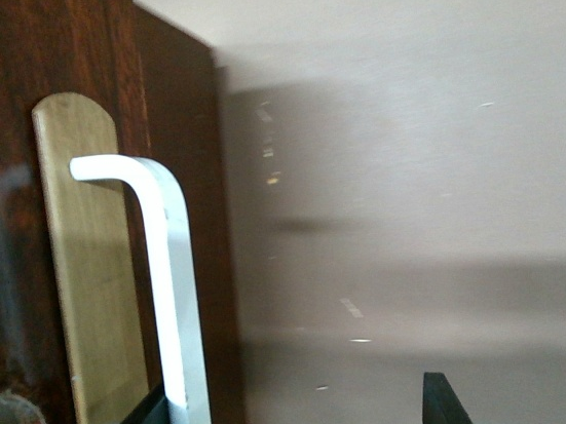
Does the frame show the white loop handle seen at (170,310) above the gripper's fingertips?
yes
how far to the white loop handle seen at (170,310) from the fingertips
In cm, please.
7.0
